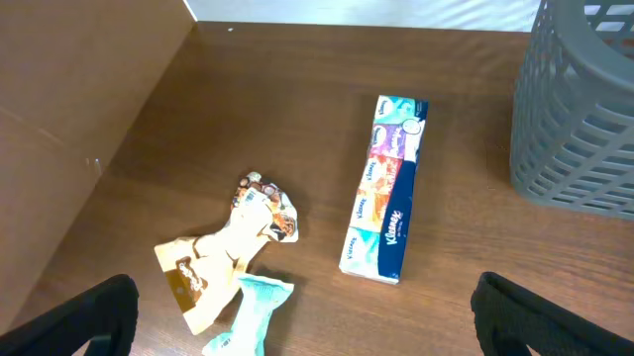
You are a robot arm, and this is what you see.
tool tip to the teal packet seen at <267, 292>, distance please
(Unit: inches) 14.2 inches
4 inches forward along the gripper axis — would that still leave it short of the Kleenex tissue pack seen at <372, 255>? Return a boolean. true
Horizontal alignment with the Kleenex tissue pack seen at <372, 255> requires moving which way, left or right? right
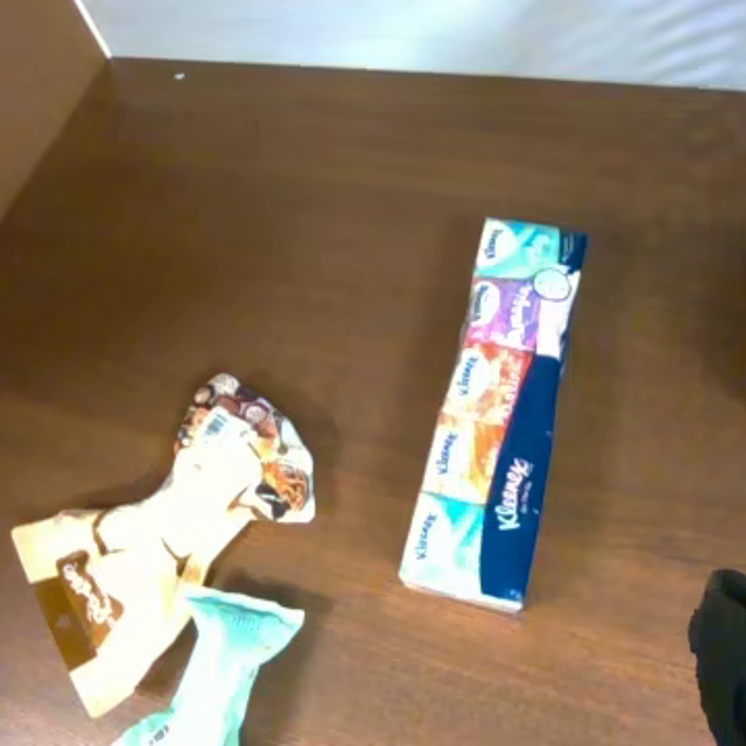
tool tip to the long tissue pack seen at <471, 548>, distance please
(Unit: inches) 12.4 inches
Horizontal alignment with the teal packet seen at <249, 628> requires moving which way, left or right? left
